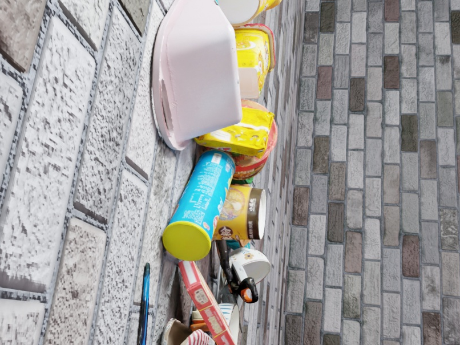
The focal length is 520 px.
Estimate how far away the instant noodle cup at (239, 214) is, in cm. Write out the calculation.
Edge pixels: (241, 185), (241, 244)
True span parallel to the image plane ≈ 11.1 cm
Apparent span = 244 - 185 = 59 px
Distance = focal length × true span / apparent span = 520 × 11.1 / 59 = 97.8 cm
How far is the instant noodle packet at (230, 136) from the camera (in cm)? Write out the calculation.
Edge pixels: (194, 138), (263, 152)
True span parallel to the image plane ≈ 12.3 cm
Apparent span = √((263 - 194)² + (152 - 138)²) = 70 px
Distance = focal length × true span / apparent span = 520 × 12.3 / 70 = 91.4 cm
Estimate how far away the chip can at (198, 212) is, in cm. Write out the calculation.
Edge pixels: (215, 150), (181, 260)
True span parallel to the image plane ≈ 18.4 cm
Apparent span = √((215 - 181)² + (260 - 150)²) = 115 px
Distance = focal length × true span / apparent span = 520 × 18.4 / 115 = 83.2 cm
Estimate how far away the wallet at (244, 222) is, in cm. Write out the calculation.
Edge pixels: (241, 185), (241, 245)
True span parallel to the image plane ≈ 13.4 cm
Apparent span = 245 - 185 = 60 px
Distance = focal length × true span / apparent span = 520 × 13.4 / 60 = 116.1 cm
